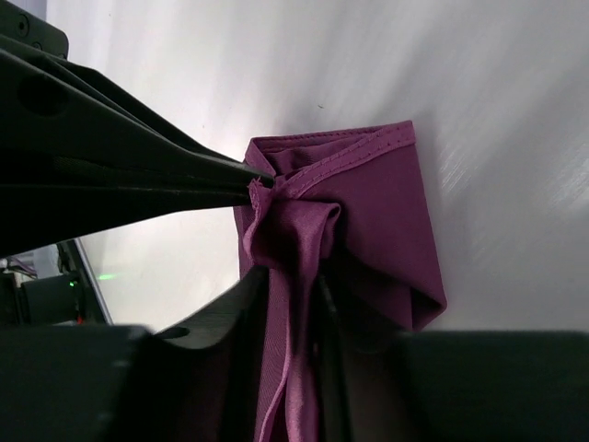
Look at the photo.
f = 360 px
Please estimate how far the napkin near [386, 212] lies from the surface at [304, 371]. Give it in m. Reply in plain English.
Measured in 3D, the distance from the napkin near [386, 212] to the surface at [304, 371] is 0.059 m.
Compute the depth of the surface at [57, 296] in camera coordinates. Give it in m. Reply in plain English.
Relative to the camera, the surface at [57, 296] sits at a depth of 0.446 m.
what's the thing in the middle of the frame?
a folded purple cloth
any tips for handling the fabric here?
Pinch it firmly by a hemmed edge and lift slowly so the folds don't slip out.
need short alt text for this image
Wrist camera view of black gripper fingers at a crumpled purple cloth on a pale surface.
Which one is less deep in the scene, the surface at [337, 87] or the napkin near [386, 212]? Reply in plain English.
Between the surface at [337, 87] and the napkin near [386, 212], the one closer to the camera is the napkin near [386, 212].
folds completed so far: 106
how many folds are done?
106 folds
